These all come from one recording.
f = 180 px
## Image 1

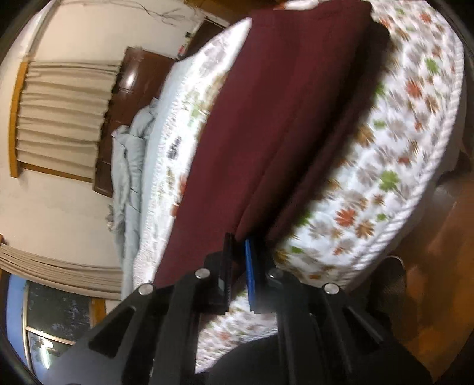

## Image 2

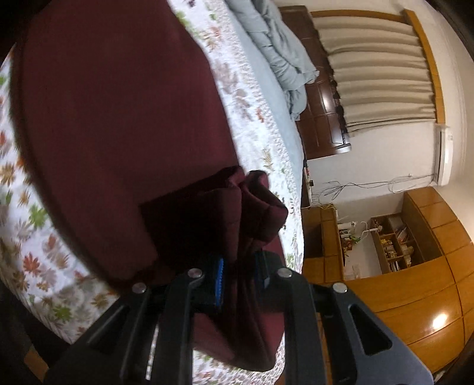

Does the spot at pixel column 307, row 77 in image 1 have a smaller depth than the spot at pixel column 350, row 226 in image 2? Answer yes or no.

yes

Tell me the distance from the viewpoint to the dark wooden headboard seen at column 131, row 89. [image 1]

142.2 cm

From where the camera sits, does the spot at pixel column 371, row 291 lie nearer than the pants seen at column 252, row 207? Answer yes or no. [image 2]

no

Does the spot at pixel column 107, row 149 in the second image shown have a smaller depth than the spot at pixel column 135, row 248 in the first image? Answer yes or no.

yes

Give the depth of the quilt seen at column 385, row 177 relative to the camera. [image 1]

8.6 cm

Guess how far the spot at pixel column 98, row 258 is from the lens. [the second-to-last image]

159.9 cm

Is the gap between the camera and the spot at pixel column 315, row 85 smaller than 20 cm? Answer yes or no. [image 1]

yes

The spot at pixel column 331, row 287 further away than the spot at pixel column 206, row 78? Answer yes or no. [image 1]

no

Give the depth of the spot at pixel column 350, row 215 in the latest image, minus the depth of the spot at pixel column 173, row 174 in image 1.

186.0 cm

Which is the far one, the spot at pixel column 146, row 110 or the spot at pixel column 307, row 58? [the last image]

the spot at pixel column 307, row 58

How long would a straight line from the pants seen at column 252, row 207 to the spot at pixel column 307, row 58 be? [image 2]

166.4 cm

